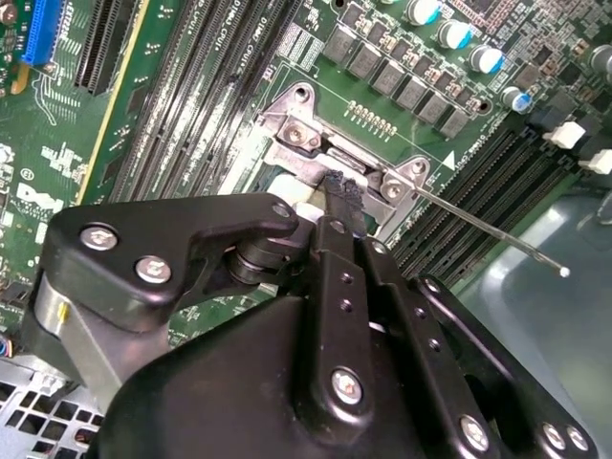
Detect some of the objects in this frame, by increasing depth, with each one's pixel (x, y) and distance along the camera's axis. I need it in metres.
- thin metal lever: [564, 272], 0.089 m
- black expansion slot: [110, 21], 0.120 m
- blue connector: [44, 25], 0.122 m
- silver cylindrical capacitor: [454, 34], 0.123 m
- silver cylindrical capacitor: [483, 58], 0.127 m
- white plastic connector: [565, 136], 0.131 m
- black expansion slot: [176, 56], 0.132 m
- silver cylindrical capacitor: [513, 98], 0.134 m
- white plastic connector: [601, 163], 0.136 m
- green motherboard: [101, 101], 0.142 m
- black expansion slot: [514, 169], 0.155 m
- black expansion slot: [210, 177], 0.156 m
- perforated metal panel: [33, 426], 0.232 m

